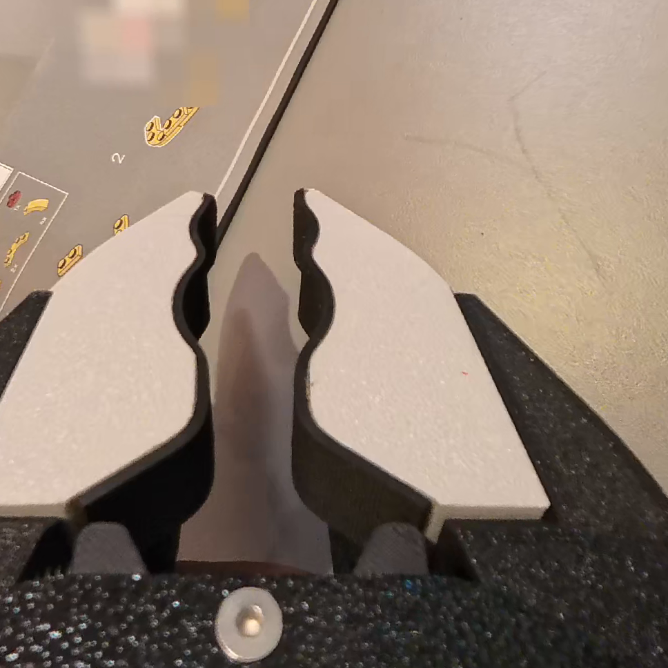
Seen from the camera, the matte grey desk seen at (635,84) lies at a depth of 136 millimeters.
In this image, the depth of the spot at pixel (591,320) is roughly 132 millimeters.
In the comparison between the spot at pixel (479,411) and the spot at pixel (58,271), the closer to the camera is the spot at pixel (479,411).
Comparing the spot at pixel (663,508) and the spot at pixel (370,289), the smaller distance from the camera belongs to the spot at pixel (663,508).
